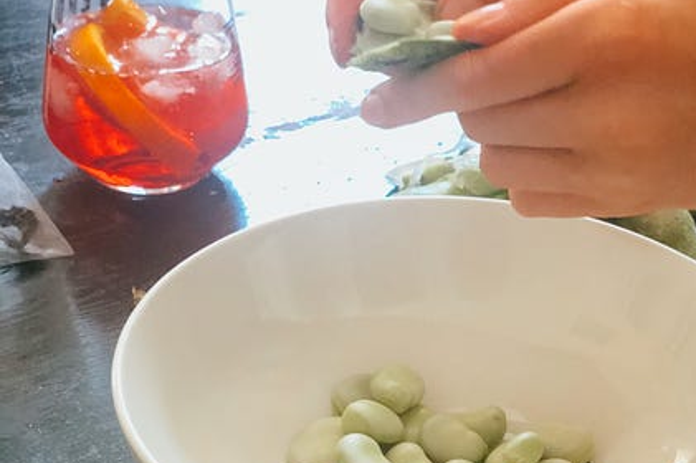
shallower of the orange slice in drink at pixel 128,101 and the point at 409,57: The point at 409,57.
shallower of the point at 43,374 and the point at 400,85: The point at 400,85.
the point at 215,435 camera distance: 59.3 centimeters.
